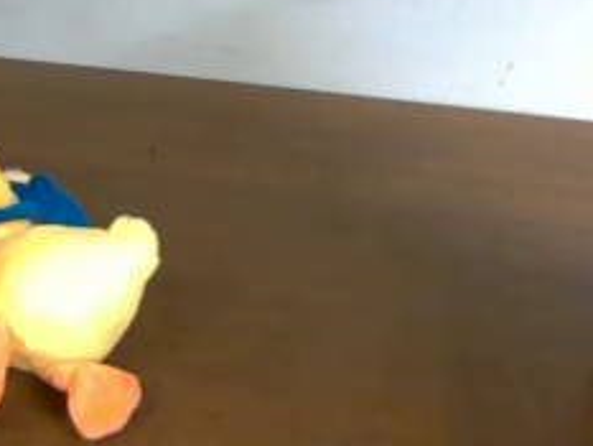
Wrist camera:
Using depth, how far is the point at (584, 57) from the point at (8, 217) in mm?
432 mm.
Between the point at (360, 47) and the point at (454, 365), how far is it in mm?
288 mm.
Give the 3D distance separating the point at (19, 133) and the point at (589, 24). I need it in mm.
384 mm.
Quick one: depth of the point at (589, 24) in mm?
601 mm.
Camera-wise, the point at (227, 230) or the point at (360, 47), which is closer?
The point at (227, 230).
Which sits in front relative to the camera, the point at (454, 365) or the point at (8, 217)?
The point at (8, 217).
